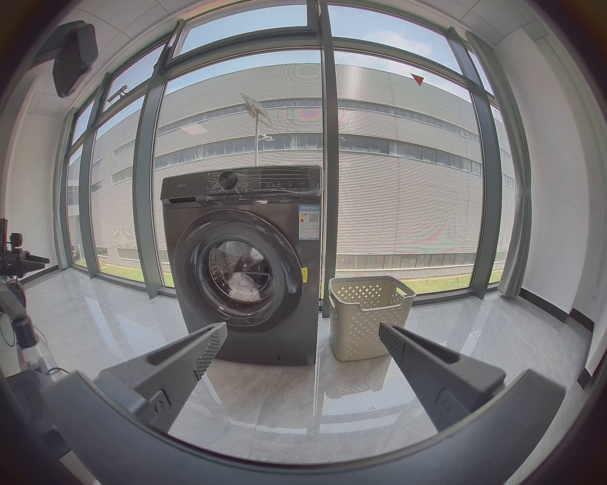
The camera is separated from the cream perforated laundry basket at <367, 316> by 61.5cm.
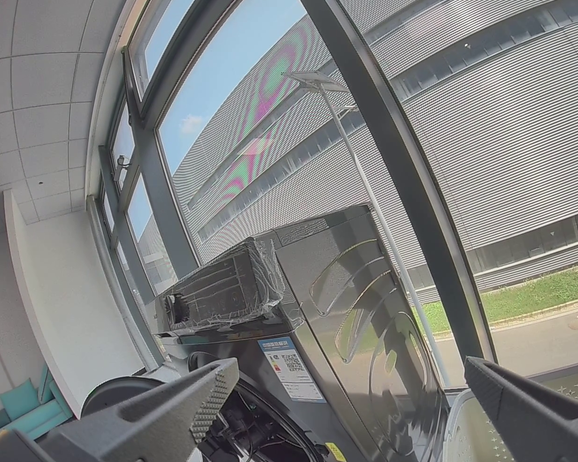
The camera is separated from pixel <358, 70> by 53.7cm.
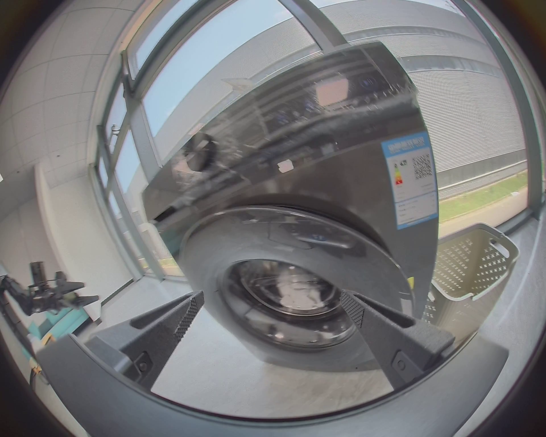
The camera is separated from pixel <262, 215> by 21.3cm.
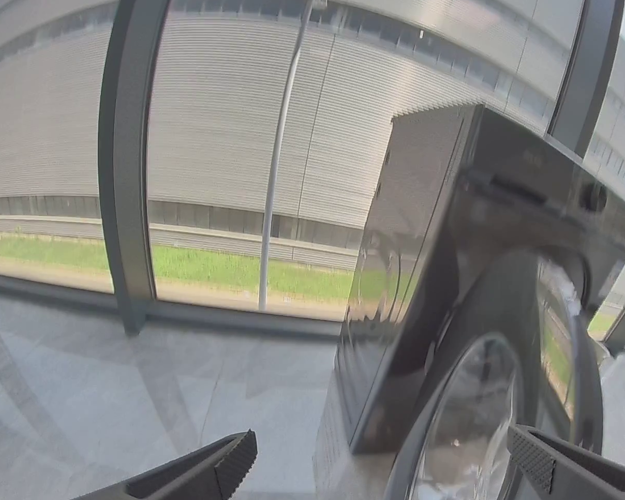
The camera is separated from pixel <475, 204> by 33.9cm.
